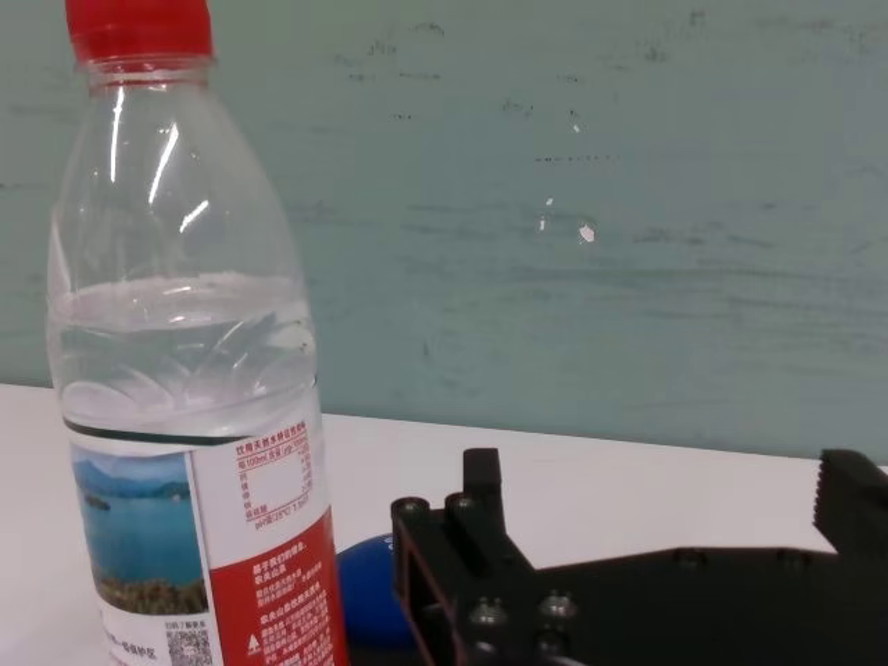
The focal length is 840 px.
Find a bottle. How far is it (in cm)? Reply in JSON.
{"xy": [194, 415], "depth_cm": 19.2}
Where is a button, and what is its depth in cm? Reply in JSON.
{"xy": [371, 590], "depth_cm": 28.6}
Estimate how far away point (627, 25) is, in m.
0.438
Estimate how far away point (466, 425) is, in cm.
53.9
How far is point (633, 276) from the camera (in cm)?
47.3
